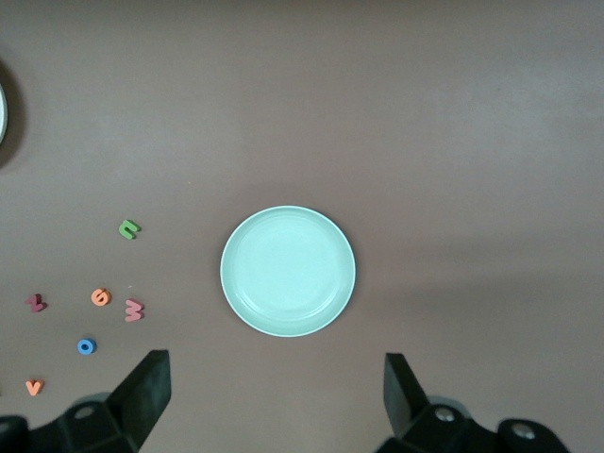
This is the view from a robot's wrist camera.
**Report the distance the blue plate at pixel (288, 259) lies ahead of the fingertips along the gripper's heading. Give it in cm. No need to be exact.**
39 cm

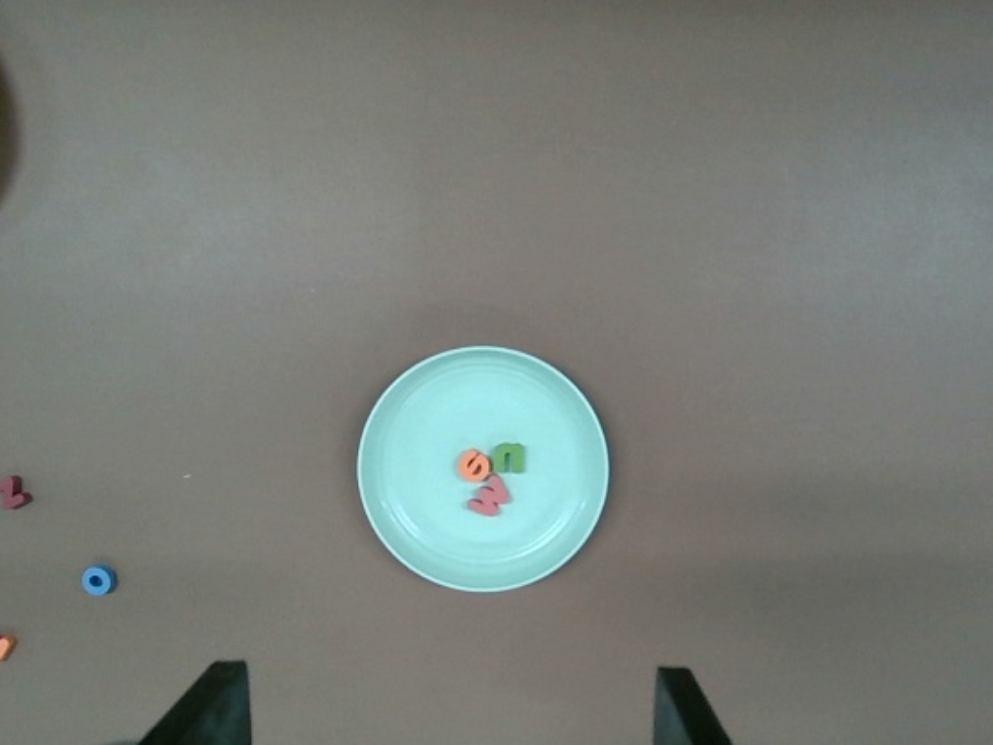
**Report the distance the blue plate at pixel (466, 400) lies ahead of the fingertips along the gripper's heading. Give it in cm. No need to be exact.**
40 cm

